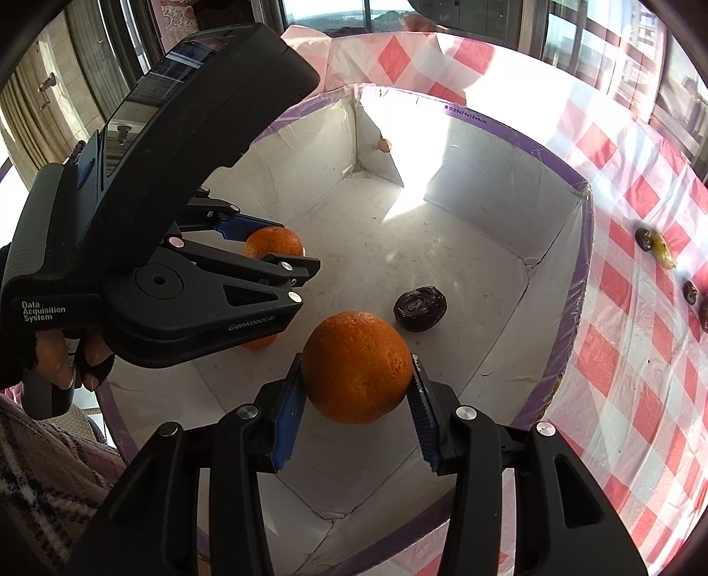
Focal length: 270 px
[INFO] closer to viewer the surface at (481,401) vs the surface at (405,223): surface at (481,401)
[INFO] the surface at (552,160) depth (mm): 149
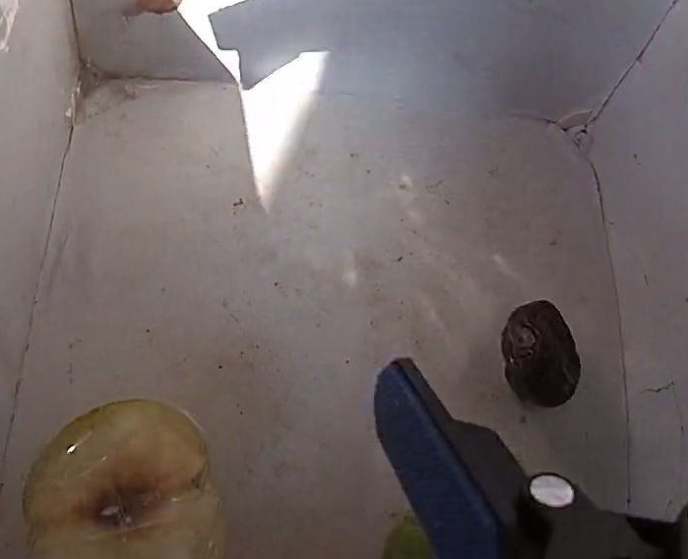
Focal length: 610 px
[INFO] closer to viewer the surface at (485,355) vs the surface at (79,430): surface at (79,430)
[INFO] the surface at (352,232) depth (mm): 237
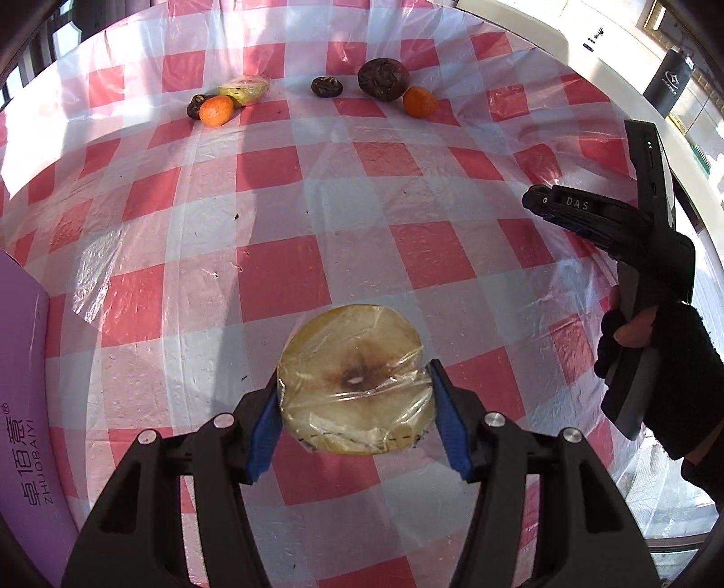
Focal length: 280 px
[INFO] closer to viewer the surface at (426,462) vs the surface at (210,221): surface at (426,462)
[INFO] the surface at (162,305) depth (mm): 151
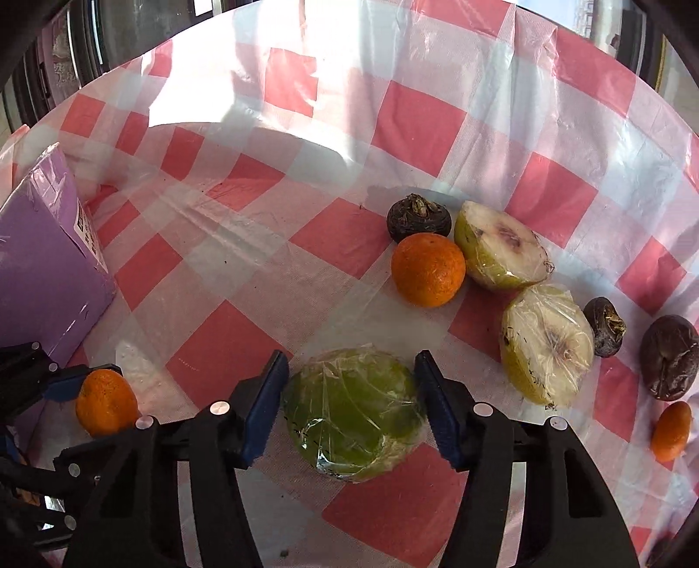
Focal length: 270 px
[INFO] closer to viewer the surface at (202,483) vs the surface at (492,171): surface at (202,483)
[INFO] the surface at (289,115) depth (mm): 190
